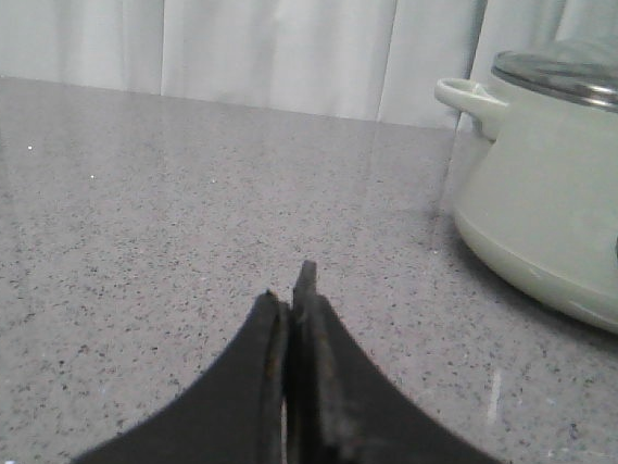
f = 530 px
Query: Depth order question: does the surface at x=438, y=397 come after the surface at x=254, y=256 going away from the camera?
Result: no
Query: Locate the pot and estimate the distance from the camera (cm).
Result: x=557, y=191, 30 cm
